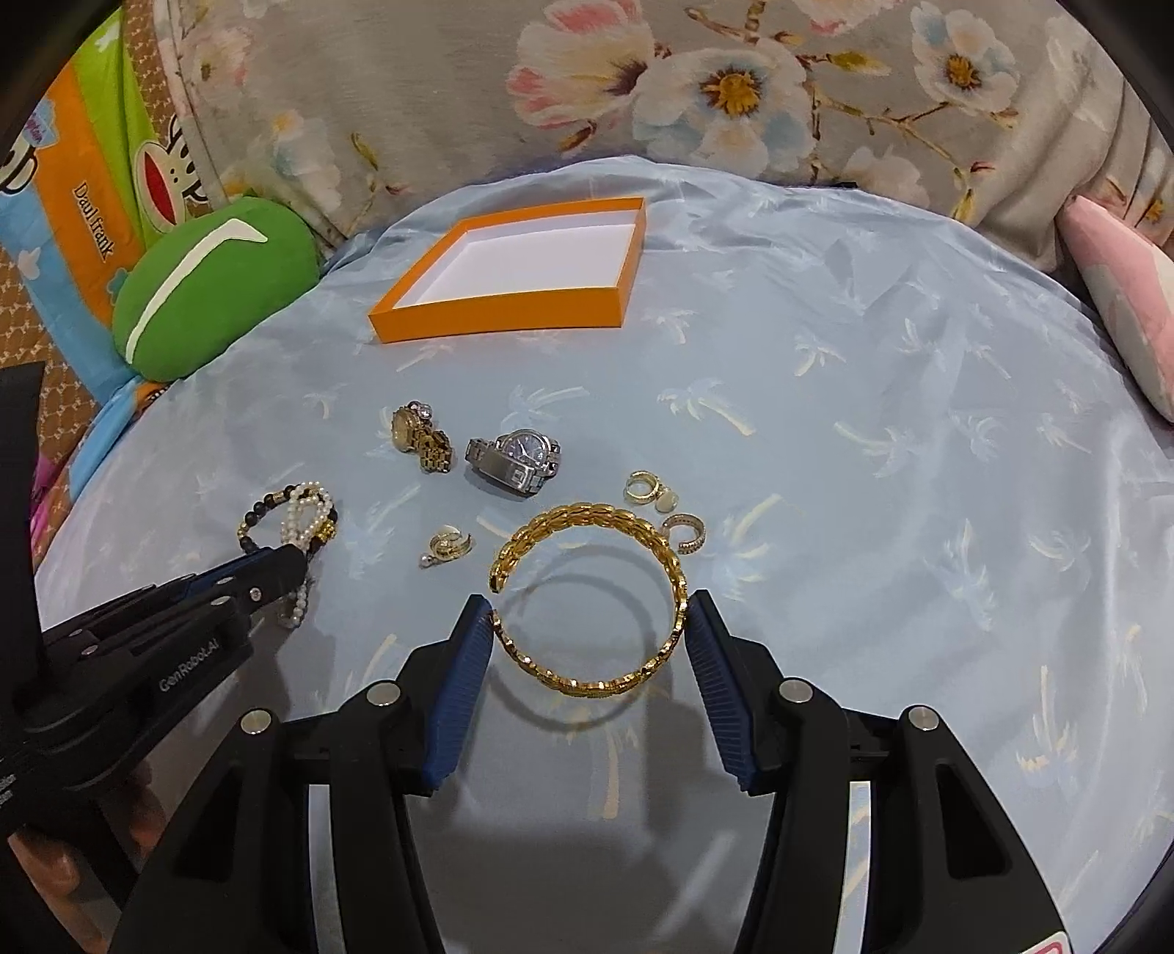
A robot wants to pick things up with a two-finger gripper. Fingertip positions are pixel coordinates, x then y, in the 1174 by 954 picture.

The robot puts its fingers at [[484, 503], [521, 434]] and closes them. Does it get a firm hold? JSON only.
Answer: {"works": true}

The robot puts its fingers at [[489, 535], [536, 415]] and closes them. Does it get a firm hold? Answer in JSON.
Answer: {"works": true}

